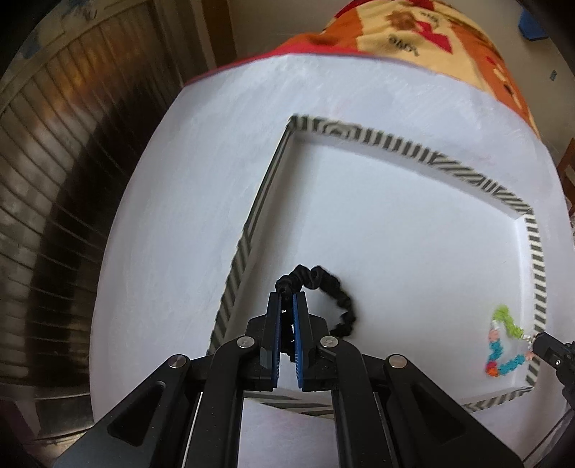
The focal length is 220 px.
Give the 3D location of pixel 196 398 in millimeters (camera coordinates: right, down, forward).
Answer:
(-33, 57, 61)

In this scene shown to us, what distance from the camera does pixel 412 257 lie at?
0.550ft

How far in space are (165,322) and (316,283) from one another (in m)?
0.125

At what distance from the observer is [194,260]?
0.170 metres

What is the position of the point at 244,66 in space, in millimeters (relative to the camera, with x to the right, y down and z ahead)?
(-58, -232, 222)

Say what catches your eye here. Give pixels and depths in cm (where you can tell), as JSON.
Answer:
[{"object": "multicoloured braided bracelet", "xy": [505, 342]}, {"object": "white tabletop", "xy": [162, 216], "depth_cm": 18.5}]

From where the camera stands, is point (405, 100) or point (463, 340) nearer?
point (463, 340)

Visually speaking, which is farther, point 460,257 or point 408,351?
point 460,257

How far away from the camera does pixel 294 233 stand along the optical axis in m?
0.177

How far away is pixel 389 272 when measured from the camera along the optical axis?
164mm

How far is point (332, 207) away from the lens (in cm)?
18.5

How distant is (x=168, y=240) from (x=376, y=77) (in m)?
0.298

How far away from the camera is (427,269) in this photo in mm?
164

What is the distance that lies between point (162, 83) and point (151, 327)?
437 millimetres

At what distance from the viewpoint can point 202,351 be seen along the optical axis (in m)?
0.145

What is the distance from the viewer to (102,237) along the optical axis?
0.258m

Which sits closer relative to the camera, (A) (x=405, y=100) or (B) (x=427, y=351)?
(B) (x=427, y=351)

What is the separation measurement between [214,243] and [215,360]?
4.75 inches
